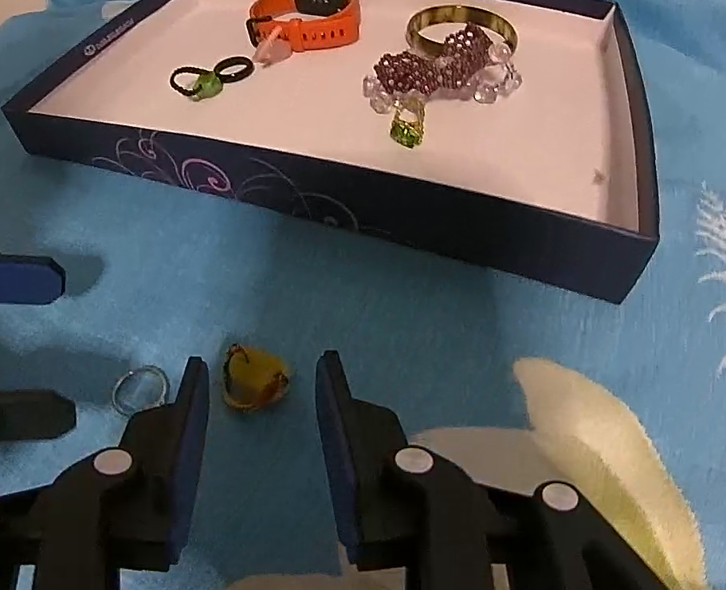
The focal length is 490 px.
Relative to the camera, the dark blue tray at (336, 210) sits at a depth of 0.162 metres.
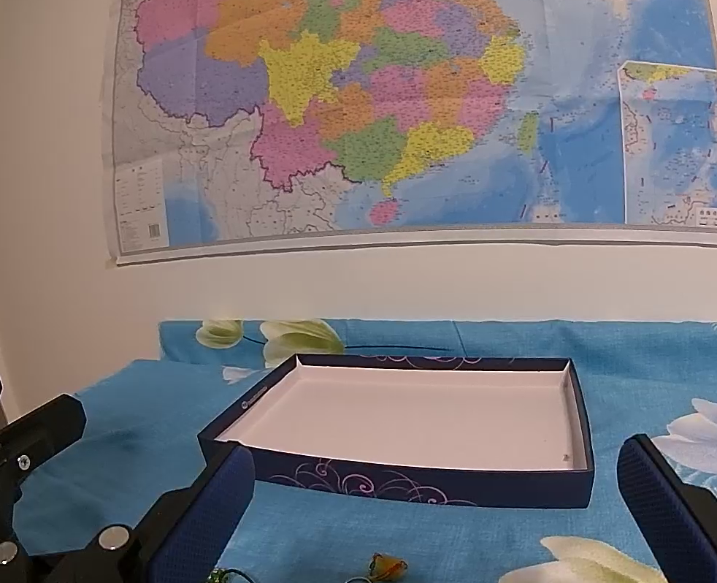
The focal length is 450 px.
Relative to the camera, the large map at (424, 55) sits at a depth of 0.463 metres.
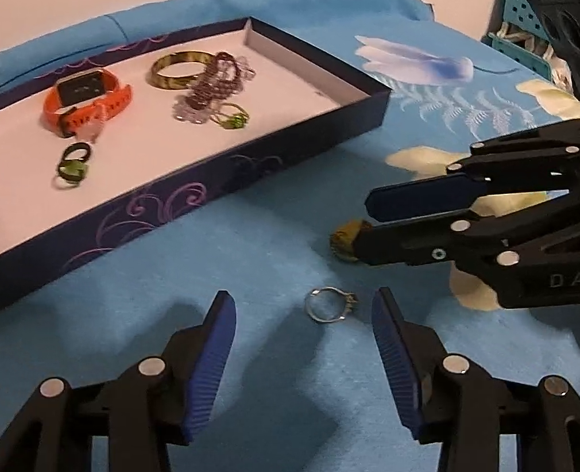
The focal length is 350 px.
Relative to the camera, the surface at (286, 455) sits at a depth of 0.111 metres.
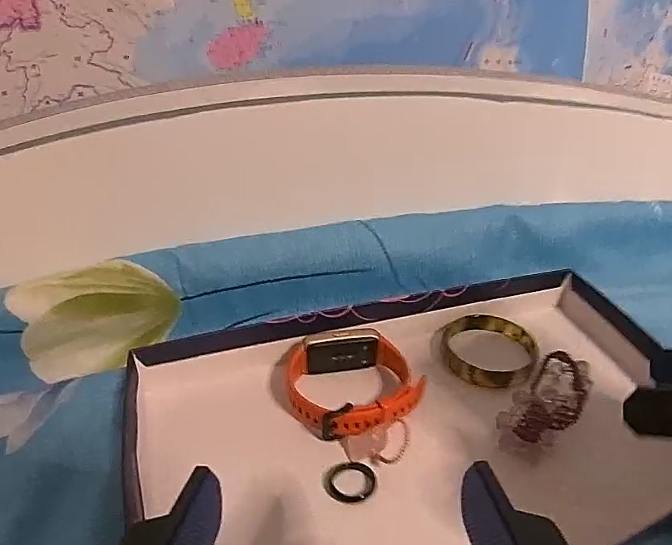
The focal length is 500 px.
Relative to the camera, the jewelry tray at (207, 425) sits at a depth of 0.243 metres.
